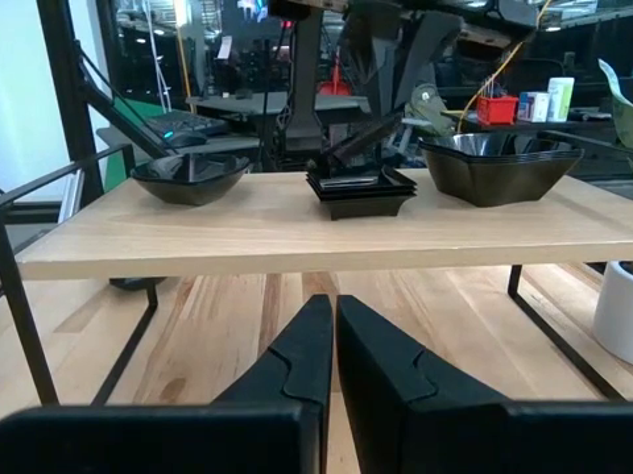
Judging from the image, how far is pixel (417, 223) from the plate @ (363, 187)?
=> 4.1 centimeters
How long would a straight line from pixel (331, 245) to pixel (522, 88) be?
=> 379.4 centimeters
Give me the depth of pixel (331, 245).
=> 24.4 centimeters
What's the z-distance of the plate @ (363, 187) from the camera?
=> 27.8 centimeters
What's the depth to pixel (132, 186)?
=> 36.7 centimeters
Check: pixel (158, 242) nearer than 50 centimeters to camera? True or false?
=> true
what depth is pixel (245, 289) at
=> 51.5 centimeters
